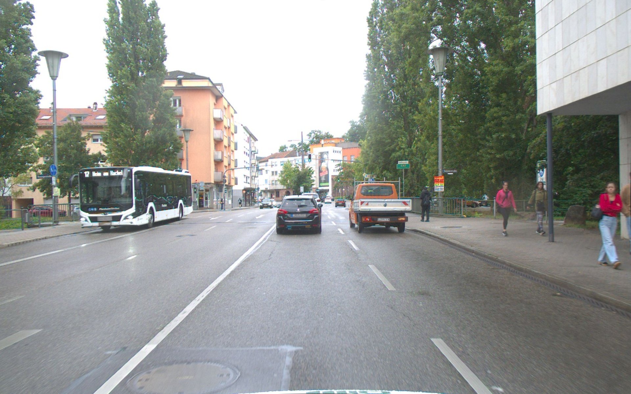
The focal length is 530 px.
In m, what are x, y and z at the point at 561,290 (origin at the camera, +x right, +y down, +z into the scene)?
(3.96, 1.51, 8.74)

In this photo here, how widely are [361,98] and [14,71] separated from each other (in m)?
39.3

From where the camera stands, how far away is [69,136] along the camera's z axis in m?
60.9

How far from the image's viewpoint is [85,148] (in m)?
63.9

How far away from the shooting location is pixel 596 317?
670 cm

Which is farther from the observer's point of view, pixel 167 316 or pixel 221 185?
pixel 221 185

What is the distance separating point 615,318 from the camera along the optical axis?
21.7 feet

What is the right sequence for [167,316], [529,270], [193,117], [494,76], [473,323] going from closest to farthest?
[473,323] < [167,316] < [529,270] < [494,76] < [193,117]

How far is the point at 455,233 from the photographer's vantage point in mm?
17887

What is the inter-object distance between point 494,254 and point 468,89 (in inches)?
753

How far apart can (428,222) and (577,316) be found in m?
17.7

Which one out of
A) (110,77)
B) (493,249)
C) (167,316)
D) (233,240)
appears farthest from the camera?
(110,77)

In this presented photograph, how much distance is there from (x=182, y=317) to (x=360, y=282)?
3.49 m

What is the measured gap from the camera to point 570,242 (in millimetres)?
14215

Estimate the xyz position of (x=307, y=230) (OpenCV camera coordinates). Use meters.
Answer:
(-0.55, 1.45, 21.80)

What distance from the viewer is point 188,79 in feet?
242

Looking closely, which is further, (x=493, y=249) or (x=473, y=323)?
(x=493, y=249)

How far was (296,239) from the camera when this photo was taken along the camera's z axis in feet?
58.1

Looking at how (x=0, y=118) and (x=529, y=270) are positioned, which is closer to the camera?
(x=529, y=270)

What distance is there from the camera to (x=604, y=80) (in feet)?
39.5

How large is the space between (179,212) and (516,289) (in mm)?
26400

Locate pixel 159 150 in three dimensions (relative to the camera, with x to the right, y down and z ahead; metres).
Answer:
(-18.69, -4.81, 61.49)

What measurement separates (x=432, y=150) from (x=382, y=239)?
16.5 m
